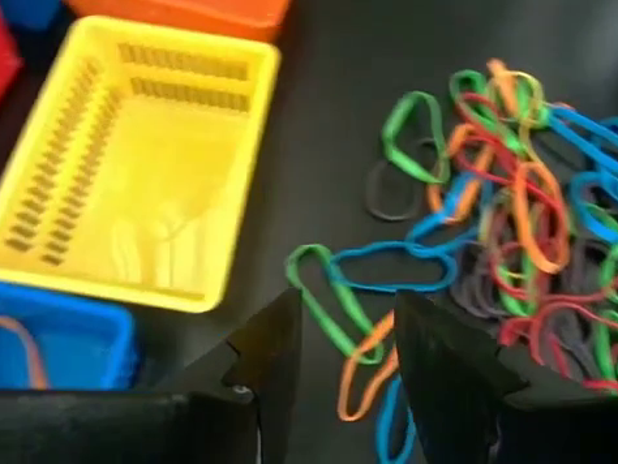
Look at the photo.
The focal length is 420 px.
Input: How far should the jaws open to grab the yellow basket?
Output: approx. 4.6in
